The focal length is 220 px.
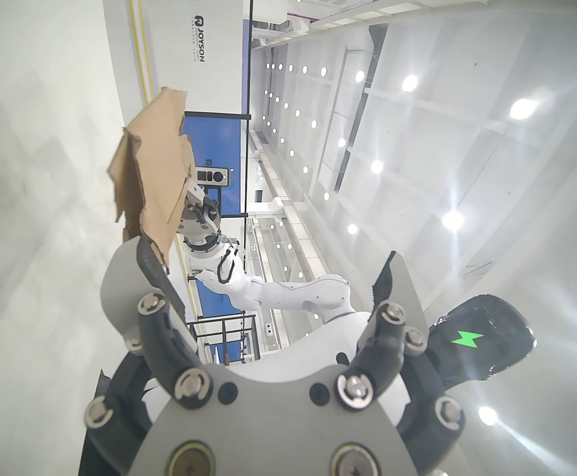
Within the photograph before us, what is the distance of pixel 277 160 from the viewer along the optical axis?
298.38 inches

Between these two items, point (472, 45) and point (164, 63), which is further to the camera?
point (472, 45)

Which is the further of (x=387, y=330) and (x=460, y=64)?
(x=460, y=64)

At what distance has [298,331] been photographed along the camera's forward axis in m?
5.15

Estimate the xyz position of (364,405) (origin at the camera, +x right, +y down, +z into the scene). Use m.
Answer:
(0.022, 0.041, 0.052)

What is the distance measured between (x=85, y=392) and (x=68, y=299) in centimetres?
14.8

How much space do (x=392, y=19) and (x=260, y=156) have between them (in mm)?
4893

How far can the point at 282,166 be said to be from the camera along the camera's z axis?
7.45 m

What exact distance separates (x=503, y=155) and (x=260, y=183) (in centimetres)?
583.2

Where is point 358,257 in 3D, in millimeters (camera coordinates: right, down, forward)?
(1936, 352, 5045)

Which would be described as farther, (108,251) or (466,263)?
(466,263)

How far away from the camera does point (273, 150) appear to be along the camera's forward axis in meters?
7.73

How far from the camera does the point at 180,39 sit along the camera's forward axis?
210.3 centimetres

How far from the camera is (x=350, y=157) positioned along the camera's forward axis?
4.96 metres

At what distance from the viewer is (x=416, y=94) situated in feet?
10.80

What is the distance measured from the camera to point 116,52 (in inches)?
63.38

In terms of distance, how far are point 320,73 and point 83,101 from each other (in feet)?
21.23

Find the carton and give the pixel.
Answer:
(153, 180)
